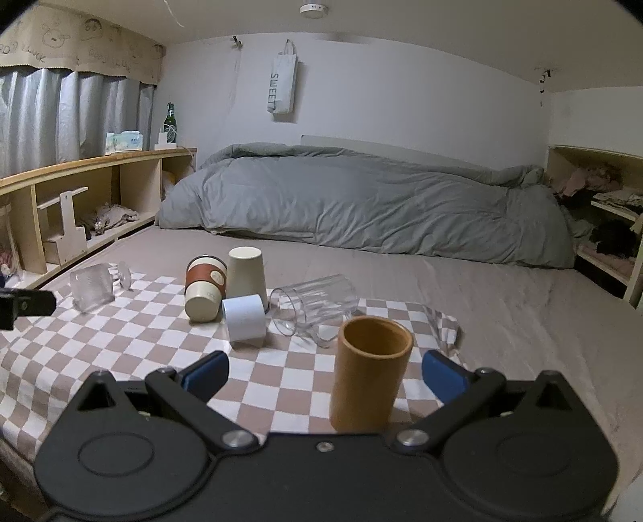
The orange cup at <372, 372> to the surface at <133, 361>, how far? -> Around 0.324 m
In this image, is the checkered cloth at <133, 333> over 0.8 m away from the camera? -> No
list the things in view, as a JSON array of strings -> ["tan cylindrical cup", "clear glass cups", "white cups", "white cup with brown sleeve", "checkered cloth", "grey quilt", "wooden shelves", "green bottle", "curtain", "hanging white bag", "black gripper with blue fingertips"]
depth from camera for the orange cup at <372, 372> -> Around 0.247 m
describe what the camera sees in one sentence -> A black gripper with blue fingertips reaches toward several cups, some upright and some lying down, on a checkered cloth, with a grey quilt and wooden shelves behind.
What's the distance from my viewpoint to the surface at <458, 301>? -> Around 0.777 m
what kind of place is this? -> It looks like a bedroom, with a bed-like surface and a grey quilt at the back.
